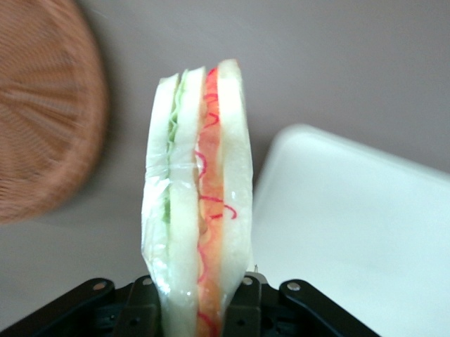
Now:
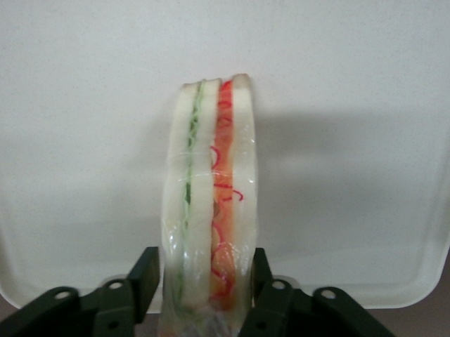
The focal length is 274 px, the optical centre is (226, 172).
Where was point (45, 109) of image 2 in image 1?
[305, 200]
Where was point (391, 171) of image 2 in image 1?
out of view
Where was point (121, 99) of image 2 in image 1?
[347, 209]
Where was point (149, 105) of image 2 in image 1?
[360, 217]
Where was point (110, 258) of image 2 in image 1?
hidden
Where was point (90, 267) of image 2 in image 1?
hidden
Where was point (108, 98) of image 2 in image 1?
[341, 206]
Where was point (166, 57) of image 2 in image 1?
[382, 198]
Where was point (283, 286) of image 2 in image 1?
on the gripper
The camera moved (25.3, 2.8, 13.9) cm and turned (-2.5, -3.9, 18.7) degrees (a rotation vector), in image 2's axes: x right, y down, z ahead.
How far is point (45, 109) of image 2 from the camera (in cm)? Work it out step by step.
In image 1: (305, 200)
Lens distortion: small
Without the rotation = (305, 200) rotated by (2.5, 3.9, -18.7) degrees = (328, 158)
Parallax in x = 328 - 45 = 283 px
Pixels from centre = 328 - 226 = 102 px
Depth = (focal length · move right - pixels from centre · move ahead) / parallax = (274 · 25.3 - 102 · 13.9) / 283 = (6932.2 - 1417.8) / 283 = 5514.4 / 283 = 19.5 cm
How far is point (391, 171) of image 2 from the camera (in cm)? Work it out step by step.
In image 1: out of view, so can't triangulate
Depth ≈ 21.0 cm
